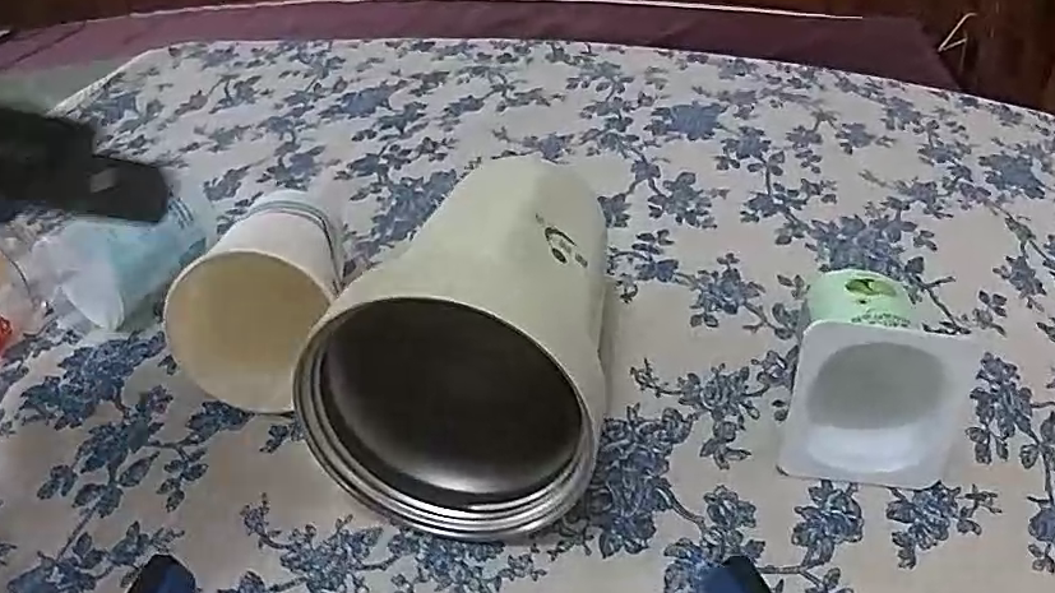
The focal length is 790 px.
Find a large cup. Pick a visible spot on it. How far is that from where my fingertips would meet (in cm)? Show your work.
Where the fingertips would meet: at (456, 582), depth ≈ 12.9 cm
Large cup: at (450, 395), depth ≈ 26.7 cm
Forward = object depth - fingertip depth = 26.7 - 12.9 = 13.8 cm
Right of the fingertips ≈ -0.1 cm
Down from the fingertips ≈ -2.6 cm
Distance = √(forward² + right² + down²) = √(13.8² + (-0.1)² + (-2.6)²) = 14.0 cm
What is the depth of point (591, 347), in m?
0.223
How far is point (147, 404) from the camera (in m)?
0.318
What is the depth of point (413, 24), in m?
1.075
